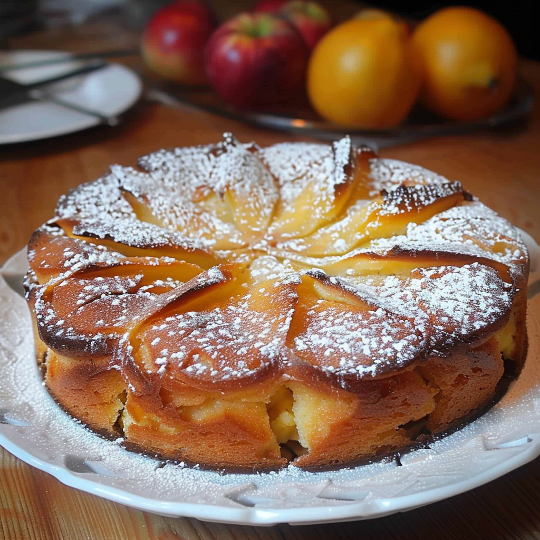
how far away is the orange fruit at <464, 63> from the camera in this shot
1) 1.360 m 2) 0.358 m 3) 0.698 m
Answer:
3
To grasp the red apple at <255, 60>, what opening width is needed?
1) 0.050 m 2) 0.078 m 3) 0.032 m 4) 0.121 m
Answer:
2
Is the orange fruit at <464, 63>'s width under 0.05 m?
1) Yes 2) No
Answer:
2
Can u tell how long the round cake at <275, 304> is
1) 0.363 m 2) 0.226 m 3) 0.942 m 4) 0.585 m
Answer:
2
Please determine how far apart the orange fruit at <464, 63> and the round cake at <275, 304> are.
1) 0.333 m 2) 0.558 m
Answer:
1
